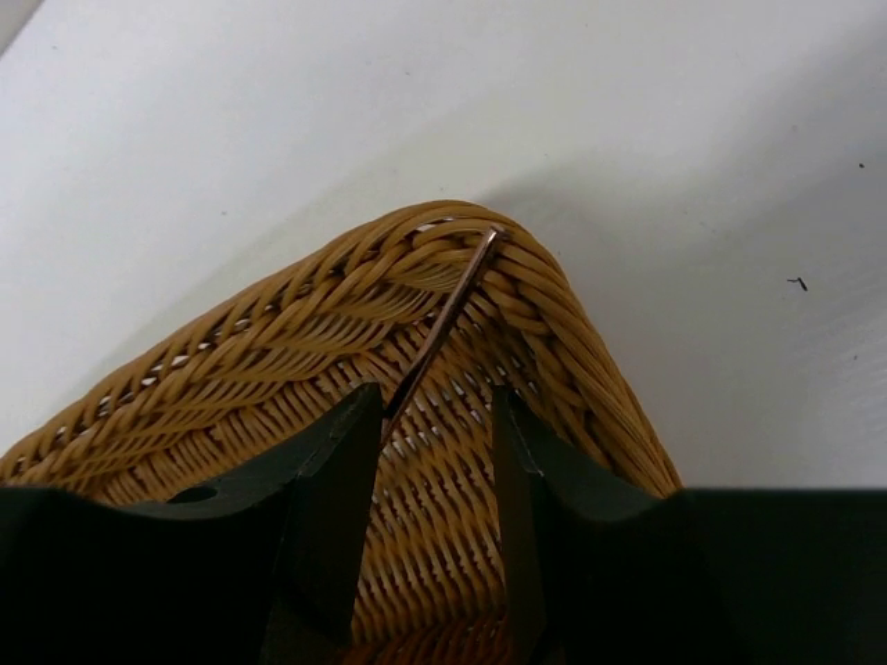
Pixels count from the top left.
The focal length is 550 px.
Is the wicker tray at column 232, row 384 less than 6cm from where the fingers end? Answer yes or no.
no
